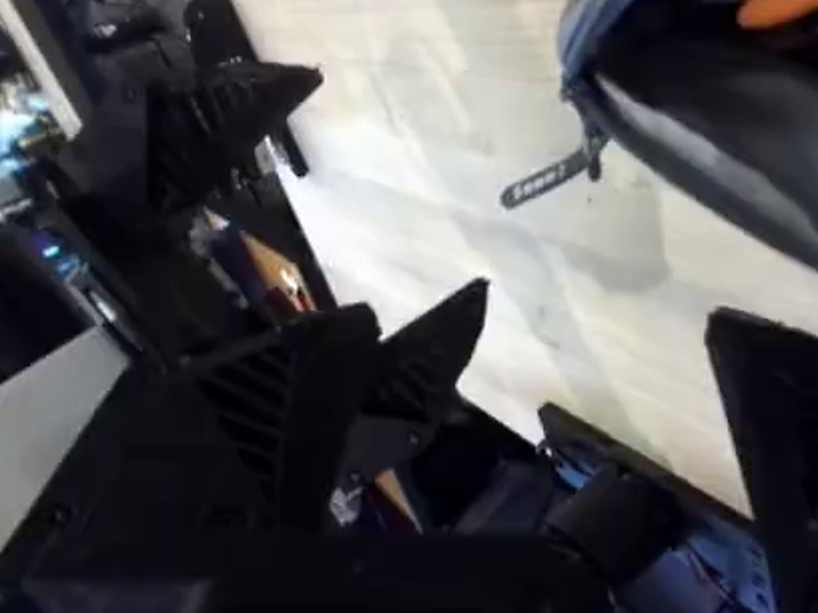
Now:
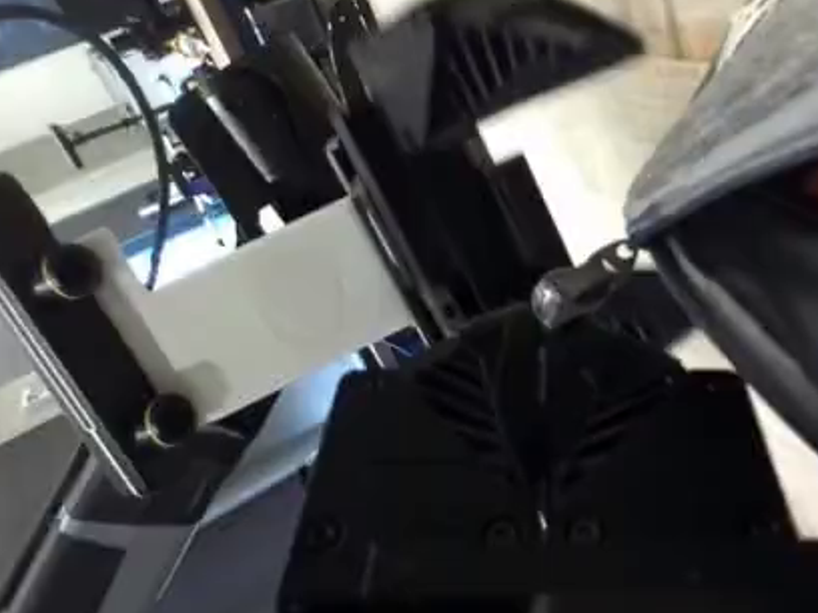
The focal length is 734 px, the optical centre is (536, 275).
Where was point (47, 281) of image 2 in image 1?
out of view
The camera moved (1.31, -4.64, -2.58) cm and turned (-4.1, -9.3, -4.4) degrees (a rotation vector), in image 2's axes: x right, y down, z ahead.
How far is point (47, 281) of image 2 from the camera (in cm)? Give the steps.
In image 1: out of view, so can't triangulate
Depth by eye ≈ 24.7 cm
